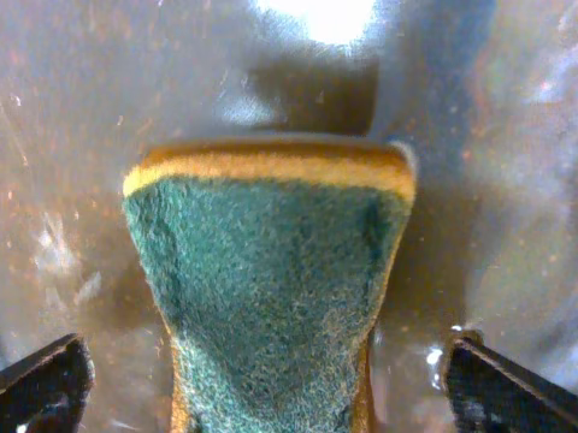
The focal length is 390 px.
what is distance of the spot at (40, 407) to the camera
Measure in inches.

Depth: 2.9 inches.

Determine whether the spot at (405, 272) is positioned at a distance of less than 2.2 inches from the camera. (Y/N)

N

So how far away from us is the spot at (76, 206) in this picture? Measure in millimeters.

About 96 millimeters.

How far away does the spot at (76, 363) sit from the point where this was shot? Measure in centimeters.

8.8 centimeters.

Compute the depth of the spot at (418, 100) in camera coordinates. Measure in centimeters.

Estimated at 8.6 centimeters.

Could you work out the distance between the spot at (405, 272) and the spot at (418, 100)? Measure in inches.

Approximately 1.6 inches.

